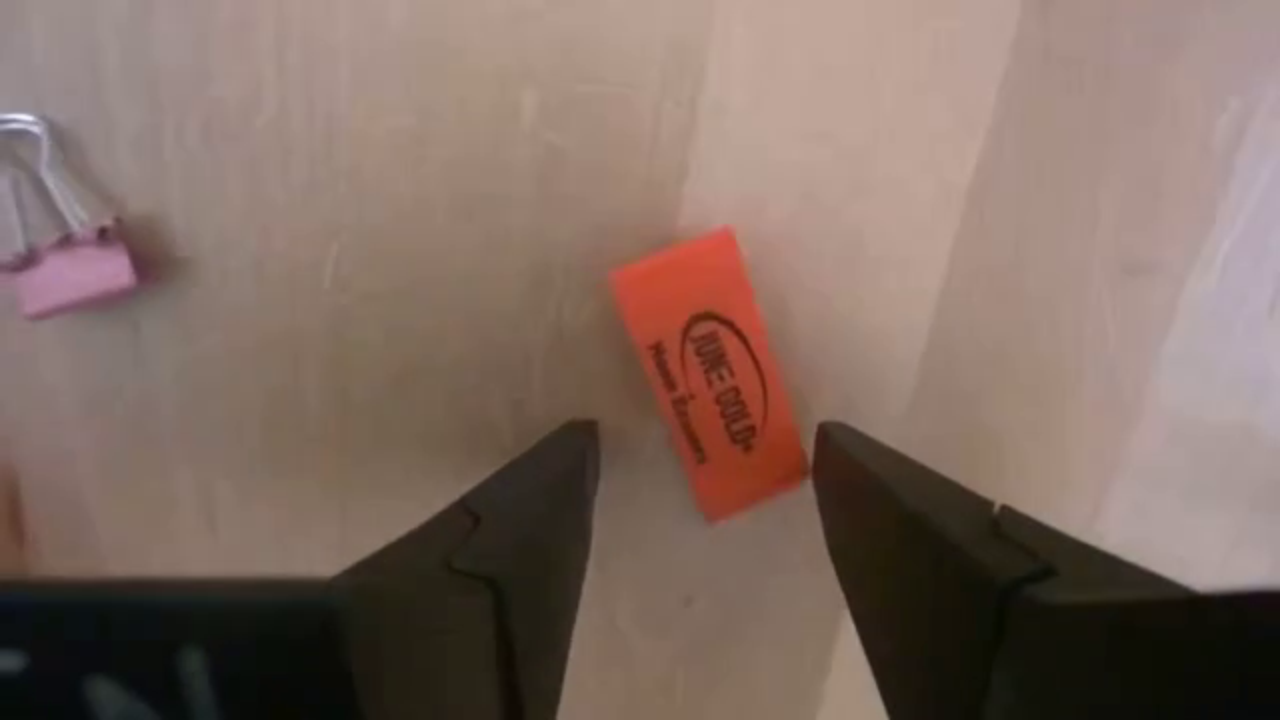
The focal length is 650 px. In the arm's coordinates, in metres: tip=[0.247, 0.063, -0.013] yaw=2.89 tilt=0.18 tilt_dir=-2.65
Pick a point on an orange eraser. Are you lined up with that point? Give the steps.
Orange eraser: pixel (705, 375)
Going straight down, the gripper lands at: (701, 468)
Gap right in the picture ≈ -0.002 m
Gap up in the picture ≈ 0.018 m
Picture right, in the arm's axes = (cos(yaw), sin(yaw)) = (cos(2.89), sin(2.89)) = (-0.969, 0.249)
Picture up, in the arm's axes = (-sin(yaw), cos(yaw)) = (-0.249, -0.969)
Move = gap right · picture right + gap up · picture up = -0.002 · (-0.969, 0.249) + 0.018 · (-0.249, -0.969) = (-0.003, -0.018) m
Target = tip + move = (0.247, 0.063) + (-0.003, -0.018) = (0.244, 0.045) m
Distance to move = √((-0.003)² + (-0.018)²) = 0.018 m
Lined up (within 0.02 m)? 0.018 < 0.02, so yes
